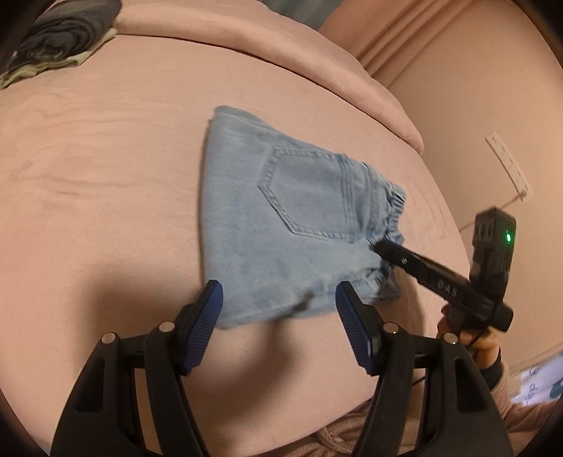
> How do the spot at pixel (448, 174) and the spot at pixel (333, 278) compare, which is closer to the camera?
the spot at pixel (333, 278)
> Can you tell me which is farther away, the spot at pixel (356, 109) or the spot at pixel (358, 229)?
the spot at pixel (356, 109)
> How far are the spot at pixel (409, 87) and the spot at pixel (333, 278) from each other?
around 68.9 in
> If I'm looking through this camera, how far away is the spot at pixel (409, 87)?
around 44.7 in
